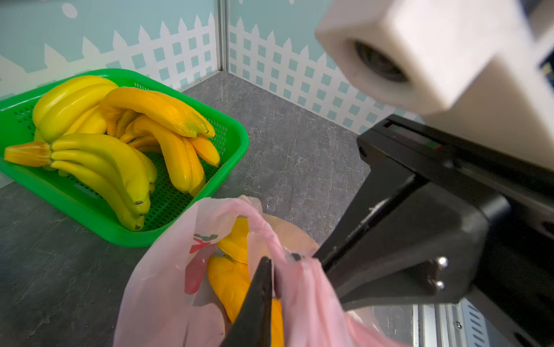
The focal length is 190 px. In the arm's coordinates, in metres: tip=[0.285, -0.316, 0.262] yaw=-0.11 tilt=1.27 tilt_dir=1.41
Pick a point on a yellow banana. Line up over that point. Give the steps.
Yellow banana: at (234, 282)
Spot straight below the gripper: (279, 277)
Gap right in the image: about -0.034 m
Gap up in the image: about 0.050 m (measured in the arm's xy plane; from this camera angle, the point appears below the landing spot)
Image right, in the arm's axes = (cos(yaw), sin(yaw)) = (cos(-0.11), sin(-0.11)) = (0.994, -0.110)
Image up, in the arm's axes = (-sin(yaw), cos(yaw)) = (0.110, 0.994)
Move = gap right * image right + gap up * image up = -0.034 * (0.994, -0.110) + 0.050 * (0.110, 0.994) = (-0.028, 0.053) m
New position = tip + move = (0.285, -0.316) + (-0.028, 0.053) = (0.257, -0.263) m
Distance to move = sqrt((-0.028)^2 + 0.053^2) = 0.060 m
Already lined up (within 0.02 m)? 0.060 >= 0.02, so no
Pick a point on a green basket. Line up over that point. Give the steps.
Green basket: at (234, 156)
Spot straight below the gripper: (279, 277)
Gap right in the image: about -0.061 m
Gap up in the image: about 0.223 m
Image right, in the arm's axes = (cos(yaw), sin(yaw)) = (cos(-0.11), sin(-0.11)) = (0.994, -0.110)
Image up, in the arm's axes = (-sin(yaw), cos(yaw)) = (0.110, 0.994)
Move = gap right * image right + gap up * image up = -0.061 * (0.994, -0.110) + 0.223 * (0.110, 0.994) = (-0.036, 0.228) m
New position = tip + move = (0.285, -0.316) + (-0.036, 0.228) = (0.249, -0.088) m
Distance to move = sqrt((-0.036)^2 + 0.228^2) = 0.231 m
Already lined up (within 0.02 m)? 0.231 >= 0.02, so no
